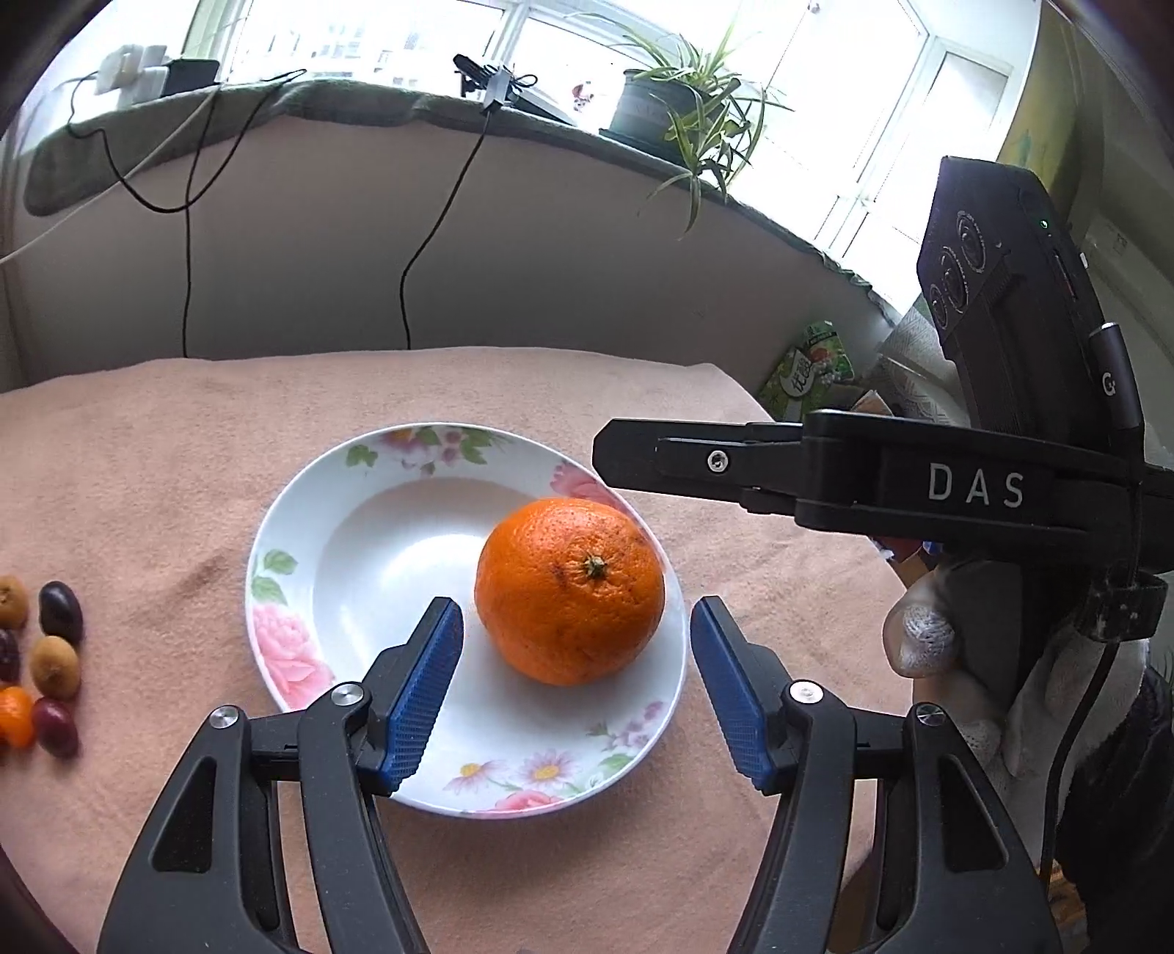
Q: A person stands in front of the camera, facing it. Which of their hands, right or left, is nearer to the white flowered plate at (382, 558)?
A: right
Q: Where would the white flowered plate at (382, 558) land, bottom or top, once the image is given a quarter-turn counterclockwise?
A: bottom
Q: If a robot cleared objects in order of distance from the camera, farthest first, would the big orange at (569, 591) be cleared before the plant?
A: no
